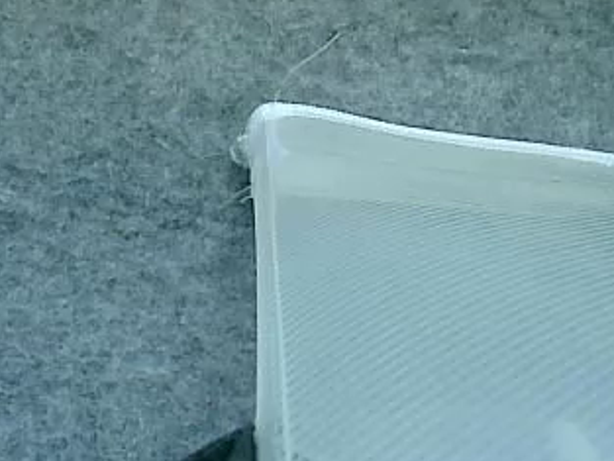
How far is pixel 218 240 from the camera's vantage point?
10.81 inches

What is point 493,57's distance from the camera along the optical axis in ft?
0.96

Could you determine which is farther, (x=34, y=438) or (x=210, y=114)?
(x=210, y=114)

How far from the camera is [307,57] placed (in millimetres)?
290

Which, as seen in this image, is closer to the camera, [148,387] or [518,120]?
[148,387]

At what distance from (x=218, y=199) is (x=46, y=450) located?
0.304 ft

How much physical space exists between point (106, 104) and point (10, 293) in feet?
0.22

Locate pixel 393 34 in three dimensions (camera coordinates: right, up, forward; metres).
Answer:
(0.027, 0.062, 0.293)

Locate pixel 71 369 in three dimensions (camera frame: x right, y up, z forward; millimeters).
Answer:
(-71, -42, 263)

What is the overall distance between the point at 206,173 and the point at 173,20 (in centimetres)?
5.2

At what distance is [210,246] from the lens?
27.4cm

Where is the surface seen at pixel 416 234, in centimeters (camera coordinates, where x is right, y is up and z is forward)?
(3.2, -0.1, 26.1)

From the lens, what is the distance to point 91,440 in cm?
25.8

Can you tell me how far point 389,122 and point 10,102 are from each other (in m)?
0.12

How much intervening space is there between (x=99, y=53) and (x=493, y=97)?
12.6cm

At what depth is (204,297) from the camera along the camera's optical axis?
0.27m

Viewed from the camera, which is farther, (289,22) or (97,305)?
(289,22)

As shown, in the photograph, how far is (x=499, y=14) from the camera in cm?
29.6

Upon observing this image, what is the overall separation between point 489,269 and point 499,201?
0.02 metres

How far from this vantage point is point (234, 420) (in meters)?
0.26

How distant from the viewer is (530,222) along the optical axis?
0.27 m
